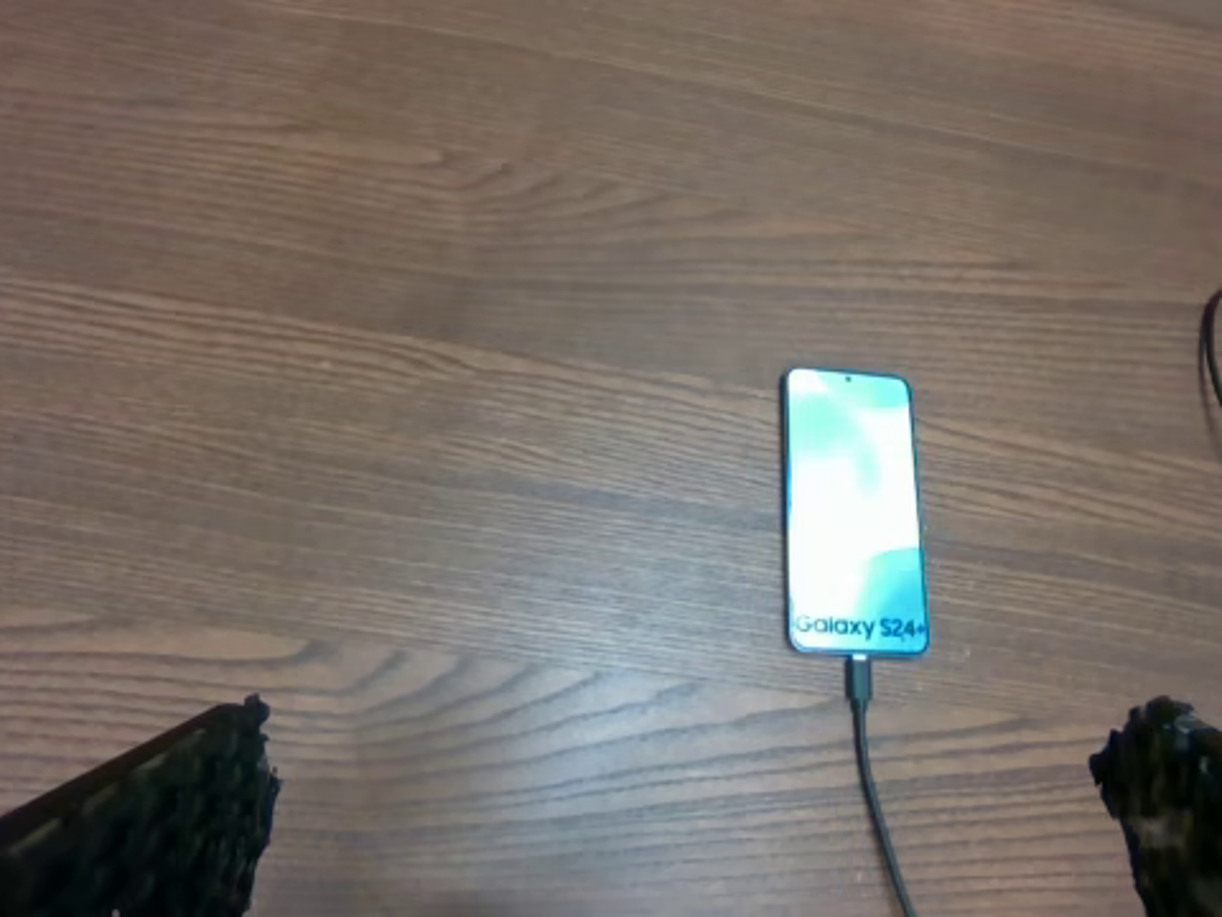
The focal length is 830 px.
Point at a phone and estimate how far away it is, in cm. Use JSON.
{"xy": [854, 533], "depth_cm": 44.6}
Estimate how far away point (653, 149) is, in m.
0.508
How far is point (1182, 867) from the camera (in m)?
0.079
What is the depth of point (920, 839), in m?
0.406
